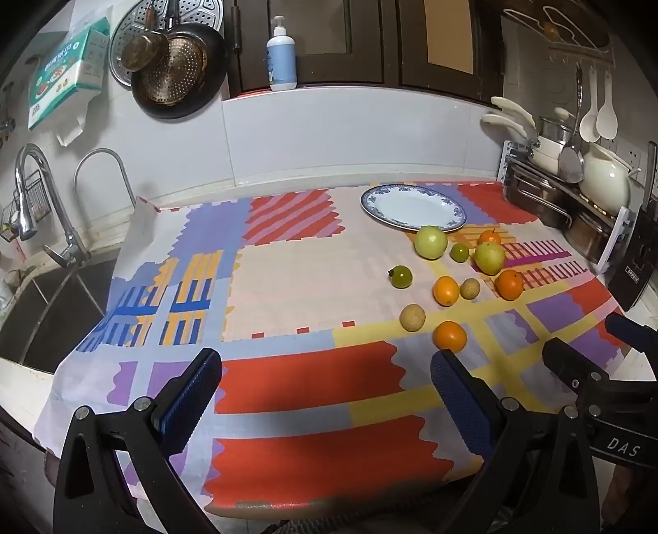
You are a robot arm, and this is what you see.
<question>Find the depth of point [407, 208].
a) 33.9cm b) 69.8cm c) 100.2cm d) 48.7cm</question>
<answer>d)</answer>
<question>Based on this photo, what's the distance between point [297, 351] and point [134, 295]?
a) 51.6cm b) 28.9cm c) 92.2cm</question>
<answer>b)</answer>
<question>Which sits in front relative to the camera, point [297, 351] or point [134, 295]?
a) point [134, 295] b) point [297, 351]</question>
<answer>b)</answer>
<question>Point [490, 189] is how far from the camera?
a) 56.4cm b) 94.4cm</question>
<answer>a)</answer>
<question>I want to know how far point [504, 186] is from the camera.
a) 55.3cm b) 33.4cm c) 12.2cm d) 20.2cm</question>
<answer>a)</answer>
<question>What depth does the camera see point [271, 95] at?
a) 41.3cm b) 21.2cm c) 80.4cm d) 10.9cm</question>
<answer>a)</answer>
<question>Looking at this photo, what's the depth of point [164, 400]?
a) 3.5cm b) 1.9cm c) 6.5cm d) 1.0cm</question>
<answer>c)</answer>
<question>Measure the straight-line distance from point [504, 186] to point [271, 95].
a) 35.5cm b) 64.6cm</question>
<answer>b)</answer>
